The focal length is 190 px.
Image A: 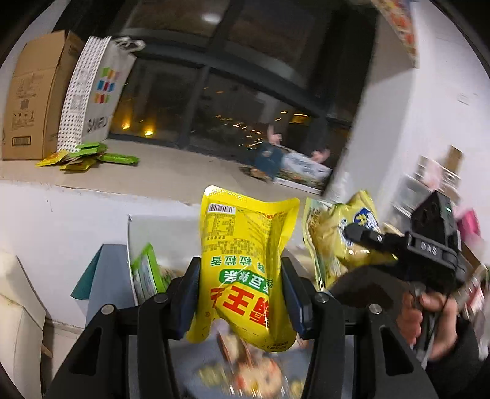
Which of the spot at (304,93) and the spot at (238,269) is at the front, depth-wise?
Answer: spot at (238,269)
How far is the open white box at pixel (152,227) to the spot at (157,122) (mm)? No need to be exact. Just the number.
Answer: 649
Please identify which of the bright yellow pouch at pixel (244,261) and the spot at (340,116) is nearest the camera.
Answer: bright yellow pouch at pixel (244,261)
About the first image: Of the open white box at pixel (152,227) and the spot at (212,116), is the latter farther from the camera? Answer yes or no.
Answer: Yes.
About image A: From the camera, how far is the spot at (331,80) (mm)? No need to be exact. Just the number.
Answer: 854
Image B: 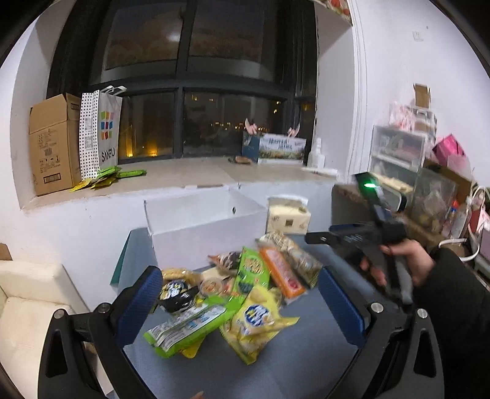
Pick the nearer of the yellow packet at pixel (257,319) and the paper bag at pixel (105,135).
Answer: yellow packet
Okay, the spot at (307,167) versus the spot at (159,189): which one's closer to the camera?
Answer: spot at (159,189)
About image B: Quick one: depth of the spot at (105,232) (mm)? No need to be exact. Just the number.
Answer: 521
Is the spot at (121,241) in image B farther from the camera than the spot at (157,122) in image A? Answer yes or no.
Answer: No.
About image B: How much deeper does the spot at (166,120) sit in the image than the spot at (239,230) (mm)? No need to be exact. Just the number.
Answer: 481
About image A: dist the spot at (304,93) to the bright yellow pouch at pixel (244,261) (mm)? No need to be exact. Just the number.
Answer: 1073
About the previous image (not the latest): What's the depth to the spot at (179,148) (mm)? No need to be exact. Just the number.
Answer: 822
